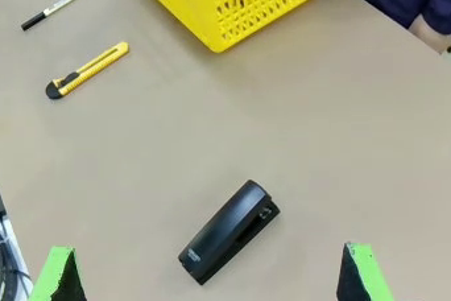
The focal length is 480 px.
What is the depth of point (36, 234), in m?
0.563
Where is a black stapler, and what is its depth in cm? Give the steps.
Position in the image: (245, 214)
Endpoints: (188, 271), (267, 193)
Span in the image = √((267 - 188)² + (271 - 193)²) = 111 px
Physical span ≈ 11.3 cm
Depth = focal length × physical span / span in the image = 480 × 11.3 / 111 = 48.9 cm
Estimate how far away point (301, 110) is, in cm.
59.2
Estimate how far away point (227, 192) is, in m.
0.545
